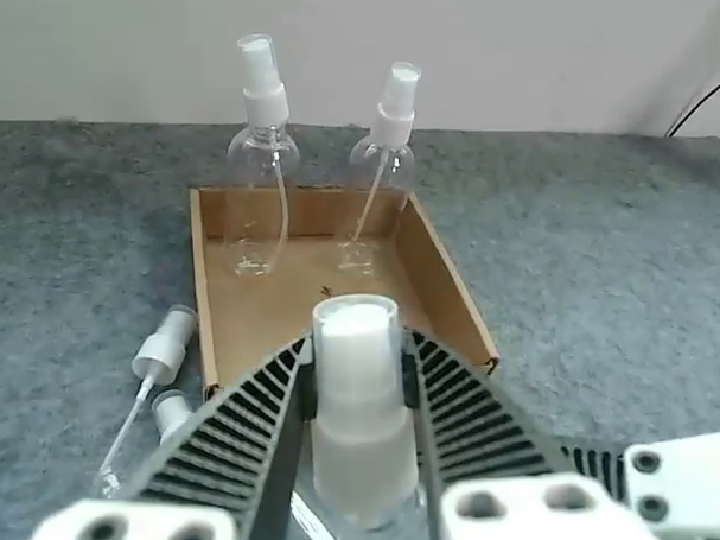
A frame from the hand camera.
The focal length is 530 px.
How far into the scene is point (x=406, y=469), counting from the camera (centimetres)? Reply in plain English.
Answer:
Point (x=406, y=469) sits 14.3 cm from the camera.
Of point (x=349, y=500) and point (x=714, y=394), which one is farther from the camera? Reply in plain English.
Answer:
Ranking point (x=714, y=394) and point (x=349, y=500) by depth, the farther comes out as point (x=714, y=394).
Where along the depth axis is point (x=675, y=213), counting from the camera (centimetres)? Reply in plain English.
Answer:
In this image, the depth of point (x=675, y=213) is roughly 58.9 cm.
Need to know how much deeper point (x=439, y=166) is than point (x=561, y=539). (Unit: centimetres) Reply in plain English.
Answer:
Point (x=439, y=166) sits deeper in the scene than point (x=561, y=539), by 50.3 cm.
Say the depth of point (x=552, y=283). (Unit: centimetres) Reply in plain English.
Answer:
Measured from the camera, point (x=552, y=283) is 46.8 cm away.
